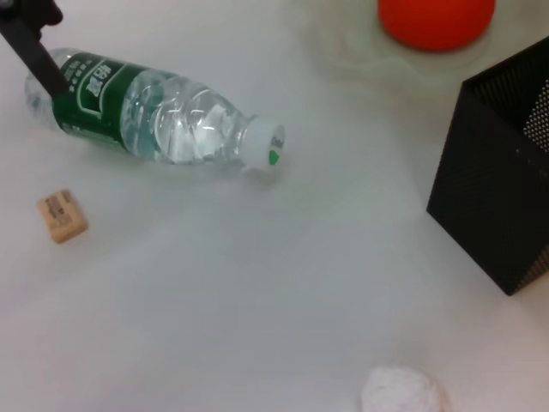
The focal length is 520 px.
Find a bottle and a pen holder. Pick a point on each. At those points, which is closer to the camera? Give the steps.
Bottle: at (155, 108), depth: about 32.9 cm
Pen holder: at (506, 172), depth: about 23.9 cm
Compare the depths: 23.9 < 32.9
Closer to the camera: pen holder
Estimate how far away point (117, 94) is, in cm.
33.1
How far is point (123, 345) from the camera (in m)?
0.304
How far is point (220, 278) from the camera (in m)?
0.320
